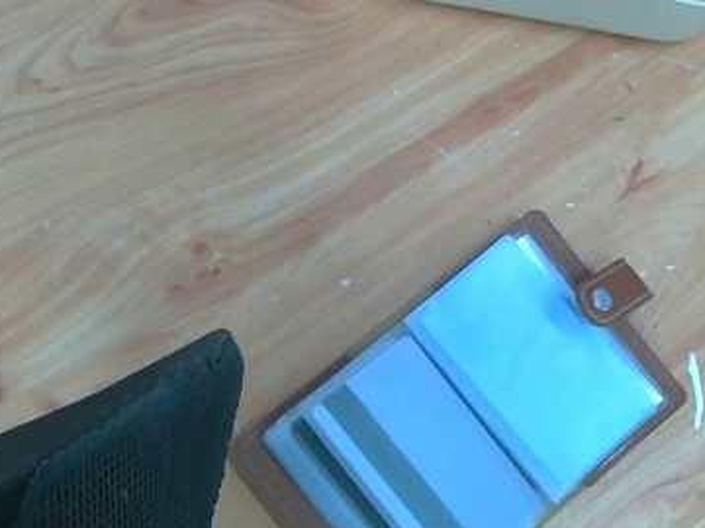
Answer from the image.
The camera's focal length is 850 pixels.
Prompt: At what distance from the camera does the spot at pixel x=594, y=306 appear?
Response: ~32.5 centimetres.

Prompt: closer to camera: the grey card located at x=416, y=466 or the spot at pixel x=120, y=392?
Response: The spot at pixel x=120, y=392.

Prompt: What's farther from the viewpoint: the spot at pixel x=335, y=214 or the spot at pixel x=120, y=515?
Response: The spot at pixel x=335, y=214.

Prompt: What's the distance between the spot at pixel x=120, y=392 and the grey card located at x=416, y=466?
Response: ~20.6 centimetres.

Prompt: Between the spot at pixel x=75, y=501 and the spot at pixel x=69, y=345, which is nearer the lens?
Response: The spot at pixel x=75, y=501.

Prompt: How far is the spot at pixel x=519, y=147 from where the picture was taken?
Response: ~37.5 centimetres.

